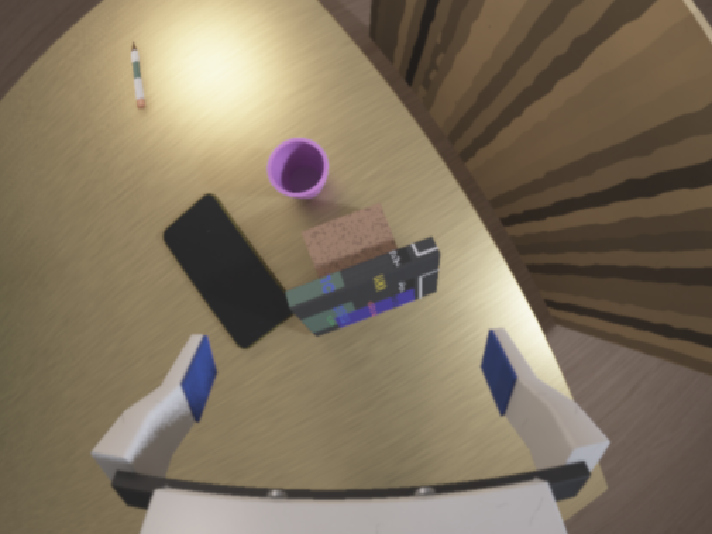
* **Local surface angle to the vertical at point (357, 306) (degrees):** 28
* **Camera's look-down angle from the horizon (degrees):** 89
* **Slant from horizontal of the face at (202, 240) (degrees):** 0
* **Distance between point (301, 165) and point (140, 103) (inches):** 8
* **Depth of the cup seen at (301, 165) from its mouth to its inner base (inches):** 2
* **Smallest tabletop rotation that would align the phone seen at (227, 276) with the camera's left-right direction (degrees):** 53
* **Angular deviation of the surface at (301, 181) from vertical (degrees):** 89
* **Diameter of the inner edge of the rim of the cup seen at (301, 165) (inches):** 2
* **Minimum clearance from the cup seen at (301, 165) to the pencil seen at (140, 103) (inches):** 8
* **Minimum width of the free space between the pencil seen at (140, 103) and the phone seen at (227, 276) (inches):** 6
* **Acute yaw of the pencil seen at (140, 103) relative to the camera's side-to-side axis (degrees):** 73
